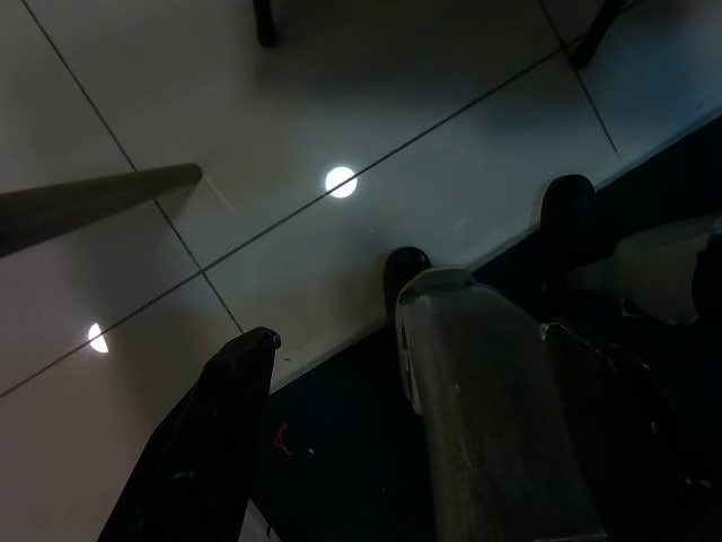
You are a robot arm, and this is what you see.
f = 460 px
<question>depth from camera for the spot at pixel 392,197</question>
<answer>659 millimetres.</answer>
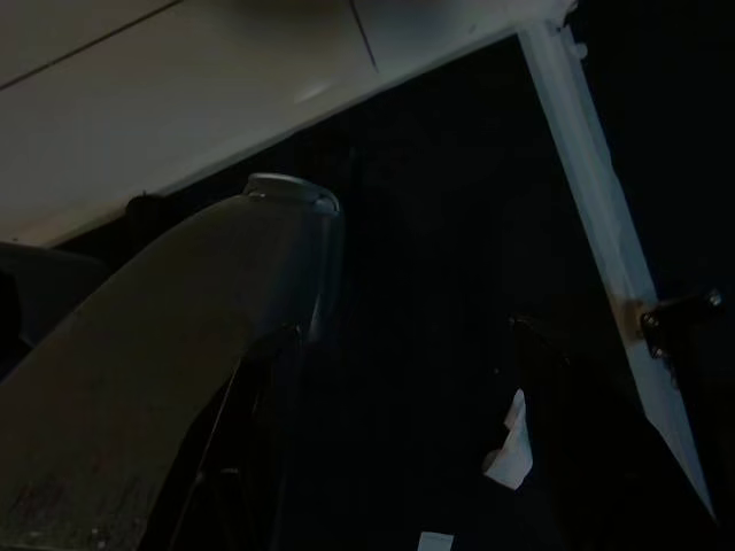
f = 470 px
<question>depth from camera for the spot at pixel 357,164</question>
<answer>603 millimetres.</answer>
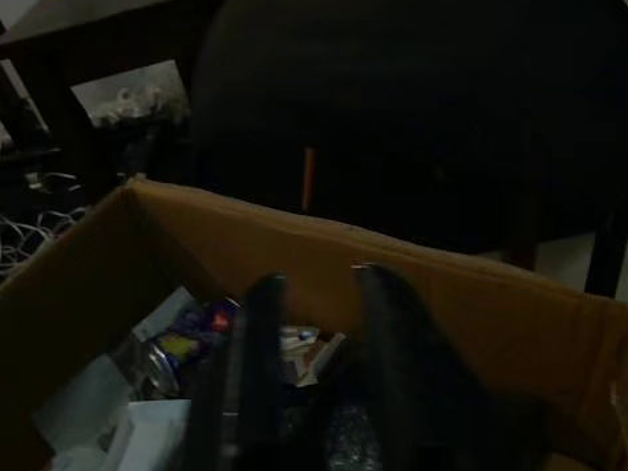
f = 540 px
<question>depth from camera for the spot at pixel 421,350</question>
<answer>82 millimetres.</answer>
